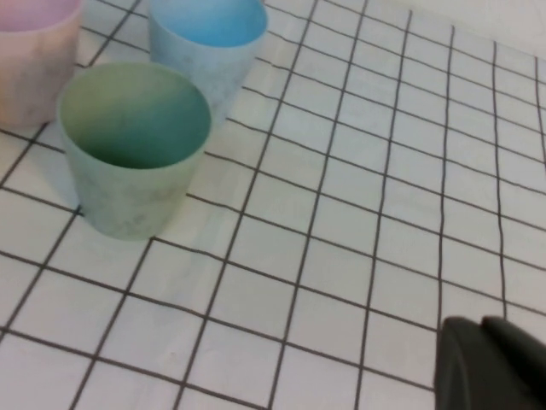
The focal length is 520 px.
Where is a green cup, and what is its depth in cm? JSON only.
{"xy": [132, 149], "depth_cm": 32.4}
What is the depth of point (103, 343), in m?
0.28
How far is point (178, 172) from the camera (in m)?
0.26
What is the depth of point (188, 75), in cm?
32.2
